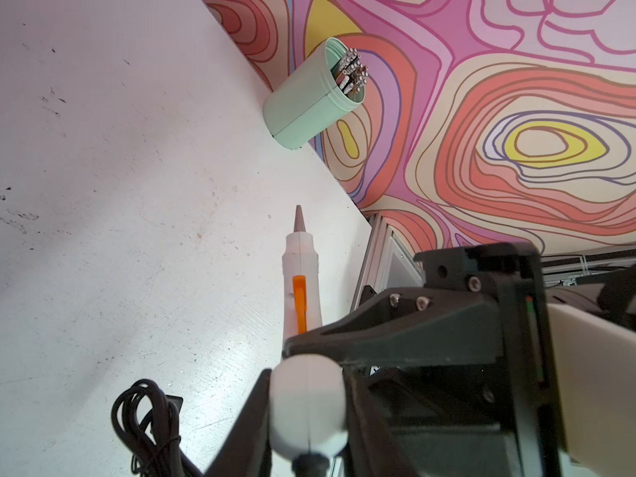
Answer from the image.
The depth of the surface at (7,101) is 9.6 inches.
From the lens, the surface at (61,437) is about 8.9 inches away.
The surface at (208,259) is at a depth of 14.0 inches.
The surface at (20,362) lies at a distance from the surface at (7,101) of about 9.0 inches.
